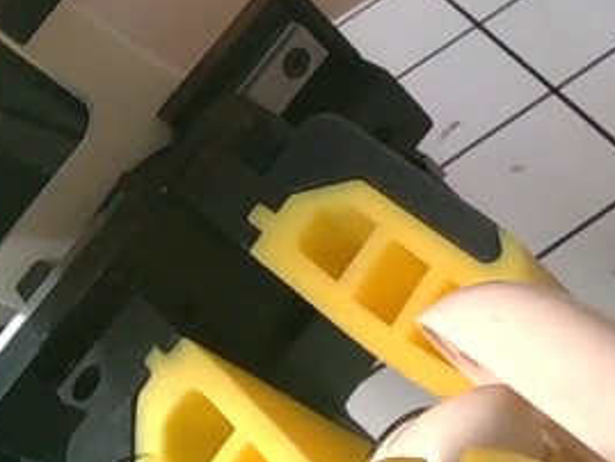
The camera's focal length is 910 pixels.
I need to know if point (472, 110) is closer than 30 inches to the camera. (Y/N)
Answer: Y.
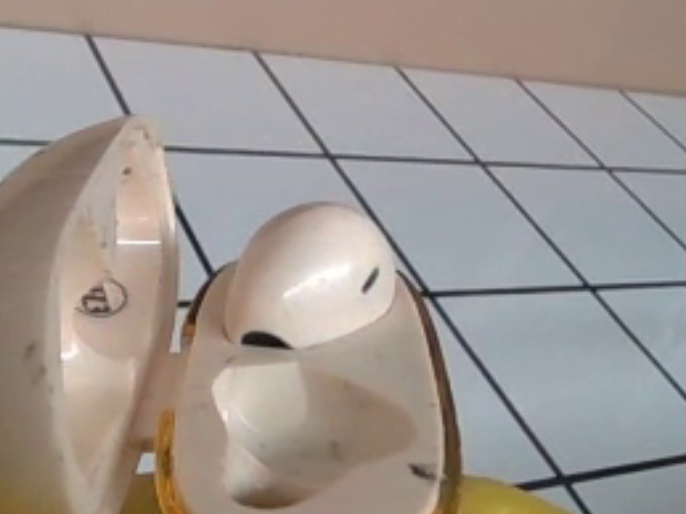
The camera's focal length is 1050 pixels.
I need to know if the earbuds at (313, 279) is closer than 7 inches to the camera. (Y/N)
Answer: Y.
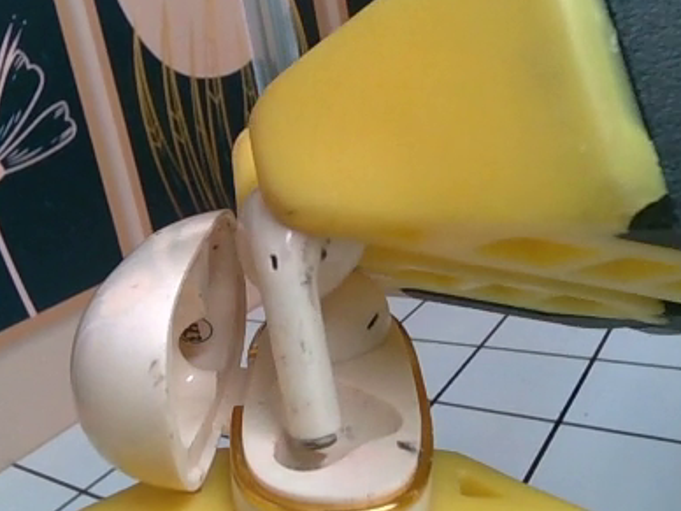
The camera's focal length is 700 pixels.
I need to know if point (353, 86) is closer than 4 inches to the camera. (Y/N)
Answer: Y.
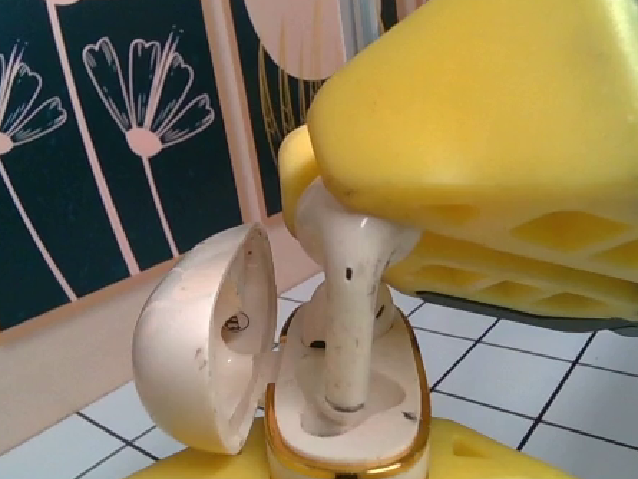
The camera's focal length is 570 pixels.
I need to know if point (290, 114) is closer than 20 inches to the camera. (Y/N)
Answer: N.
